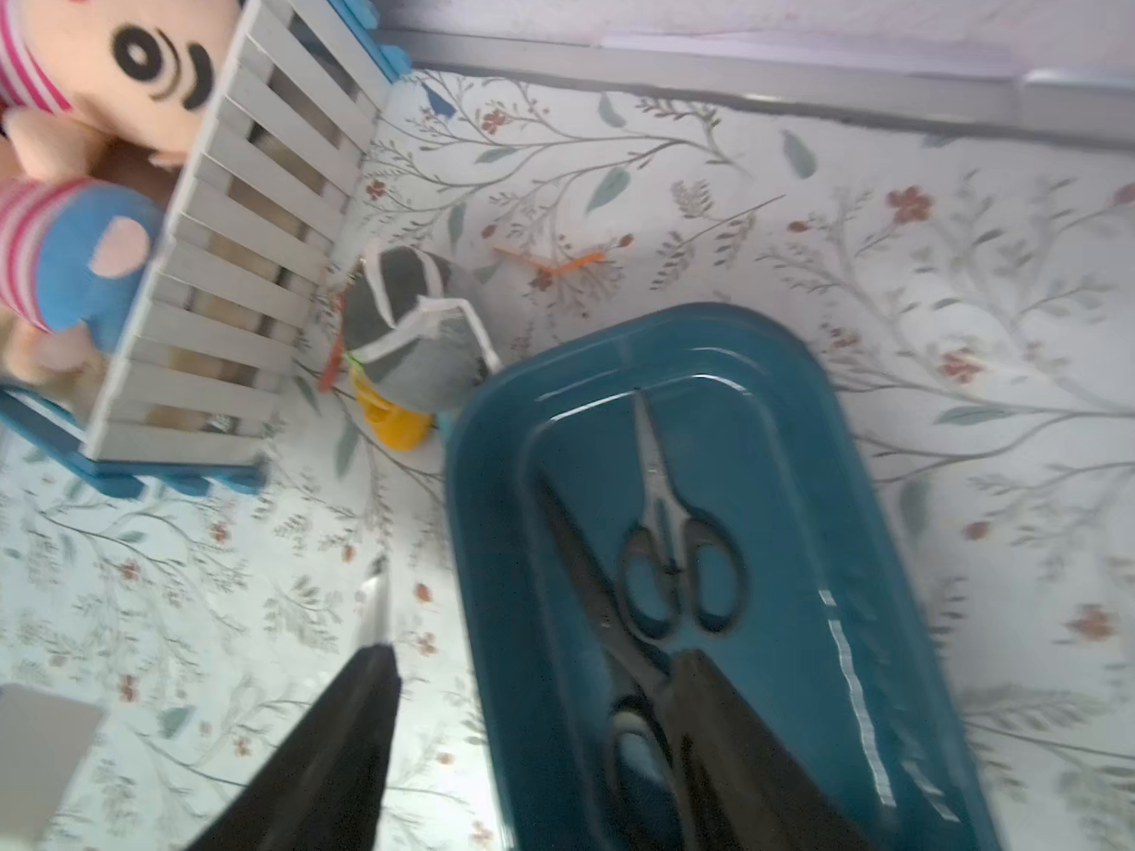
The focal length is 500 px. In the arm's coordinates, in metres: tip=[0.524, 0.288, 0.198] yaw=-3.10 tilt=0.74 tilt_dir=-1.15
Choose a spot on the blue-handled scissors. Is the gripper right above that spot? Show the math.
Blue-handled scissors: pixel (670, 555)
Spot straight below the gripper: (641, 573)
Gap right in the picture ~ 0.015 m
Gap up in the picture ~ 0.009 m
Picture right, in the arm's axes = (cos(yaw), sin(yaw)) = (cos(-3.10), sin(-3.10)) = (-0.999, -0.042)
Picture up, in the arm's axes = (-sin(yaw), cos(yaw)) = (0.042, -0.999)
Move = gap right * picture right + gap up * picture up = 0.015 * (-0.999, -0.042) + 0.009 * (0.042, -0.999) = (-0.015, -0.010) m
New position = tip + move = (0.524, 0.288) + (-0.015, -0.010) = (0.509, 0.278) m
Distance to move = sqrt((-0.015)**2 + (-0.010)**2) = 0.018 m
Lined up (within 0.02 m)? 0.018 < 0.02, so yes
